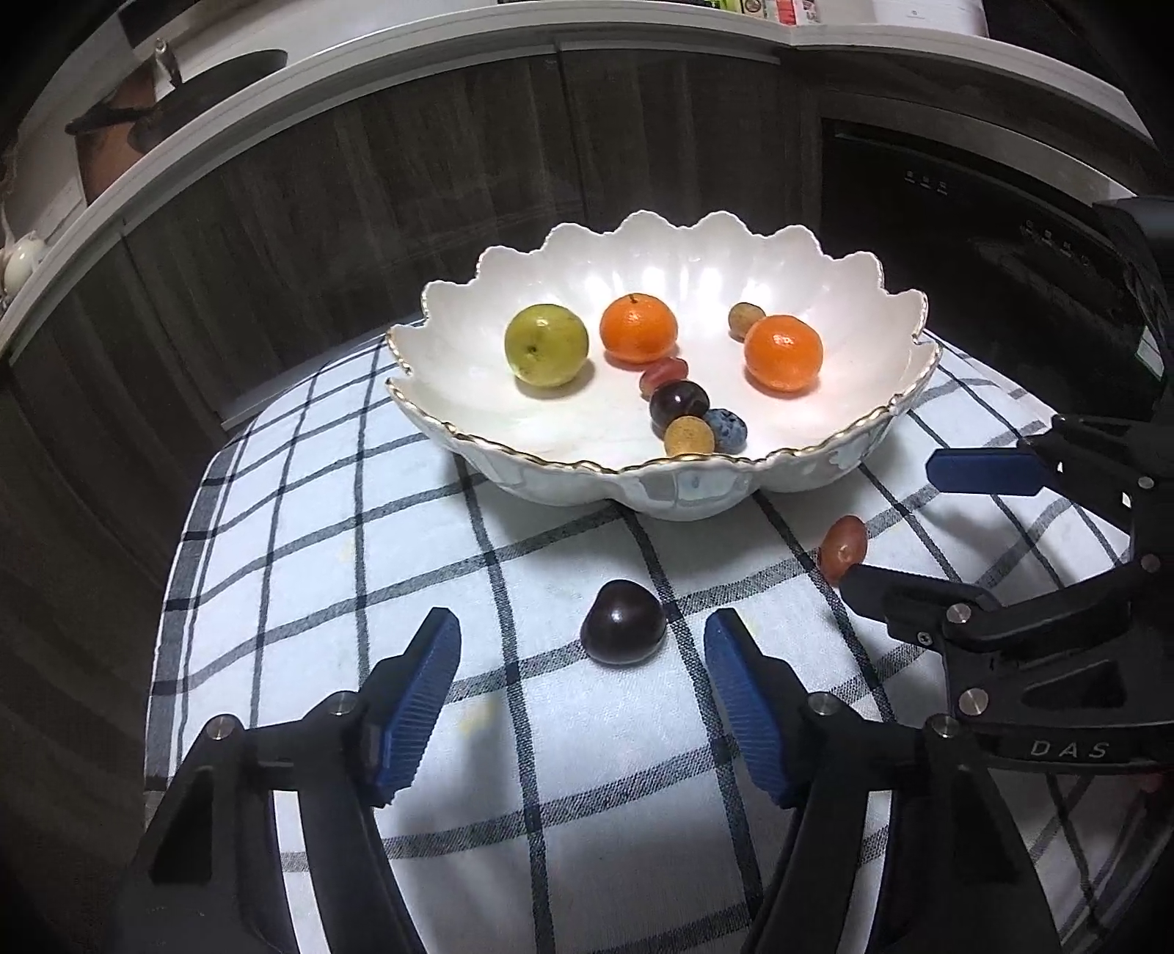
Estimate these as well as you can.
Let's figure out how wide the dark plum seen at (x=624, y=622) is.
2.7 cm
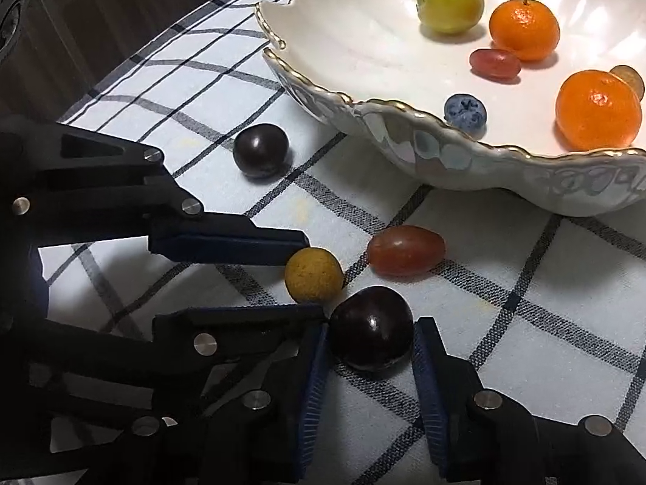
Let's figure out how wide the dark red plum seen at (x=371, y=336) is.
2.7 cm
